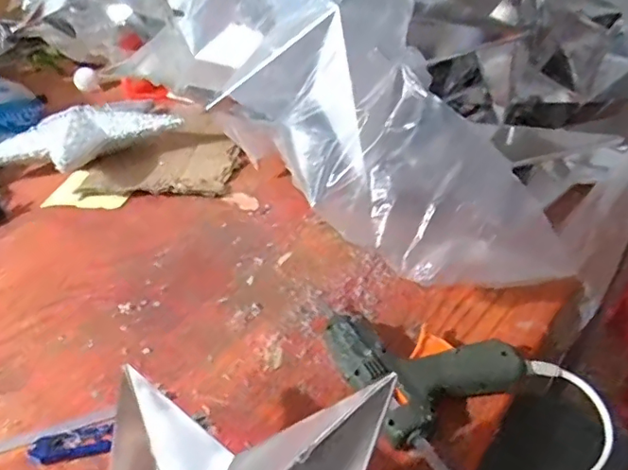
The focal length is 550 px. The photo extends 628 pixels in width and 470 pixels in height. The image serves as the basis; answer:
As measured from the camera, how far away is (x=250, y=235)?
54.6 cm

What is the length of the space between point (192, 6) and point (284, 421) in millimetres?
393

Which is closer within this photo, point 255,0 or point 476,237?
point 476,237

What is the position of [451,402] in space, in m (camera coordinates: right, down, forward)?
(0.096, 0.117, 0.383)

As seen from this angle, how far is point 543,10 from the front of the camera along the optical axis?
1.559 ft

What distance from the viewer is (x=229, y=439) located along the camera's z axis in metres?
0.37

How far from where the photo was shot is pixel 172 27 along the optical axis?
1.836 feet

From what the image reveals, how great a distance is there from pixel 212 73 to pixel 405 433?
1.306ft

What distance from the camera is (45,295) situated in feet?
1.62

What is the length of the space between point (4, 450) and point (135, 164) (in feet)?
1.21

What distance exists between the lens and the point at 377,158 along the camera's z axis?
1.353 feet

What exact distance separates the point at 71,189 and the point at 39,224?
0.07 metres

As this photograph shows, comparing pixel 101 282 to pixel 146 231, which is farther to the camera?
pixel 146 231

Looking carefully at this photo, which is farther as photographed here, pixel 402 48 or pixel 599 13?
pixel 599 13

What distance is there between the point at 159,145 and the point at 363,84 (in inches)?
12.90

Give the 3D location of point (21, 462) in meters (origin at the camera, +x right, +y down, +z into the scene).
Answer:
(-0.197, 0.154, 0.365)

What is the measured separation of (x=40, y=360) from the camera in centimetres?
43.5

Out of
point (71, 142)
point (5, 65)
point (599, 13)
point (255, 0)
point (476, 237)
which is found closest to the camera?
point (476, 237)

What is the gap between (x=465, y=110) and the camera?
0.61 m

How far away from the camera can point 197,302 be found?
0.48m

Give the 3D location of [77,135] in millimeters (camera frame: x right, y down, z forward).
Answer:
(-267, -112, 611)

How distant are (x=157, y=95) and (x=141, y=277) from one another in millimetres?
391

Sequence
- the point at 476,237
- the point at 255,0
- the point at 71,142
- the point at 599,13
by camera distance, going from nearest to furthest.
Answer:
the point at 476,237, the point at 255,0, the point at 599,13, the point at 71,142
